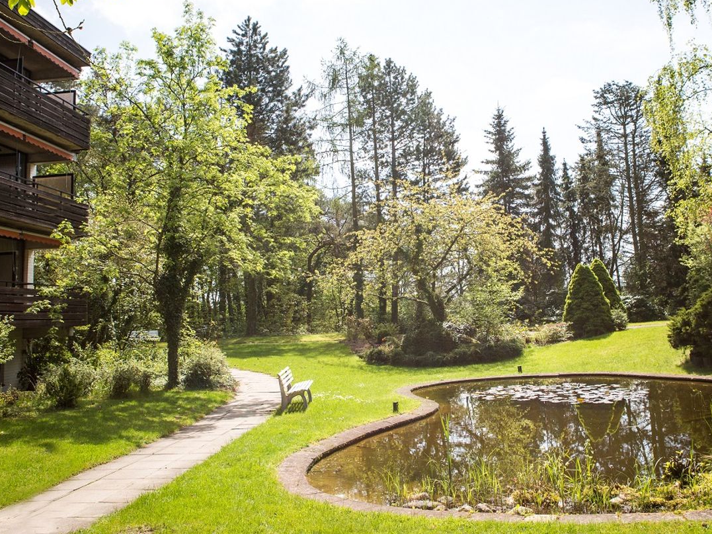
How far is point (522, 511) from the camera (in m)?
5.402
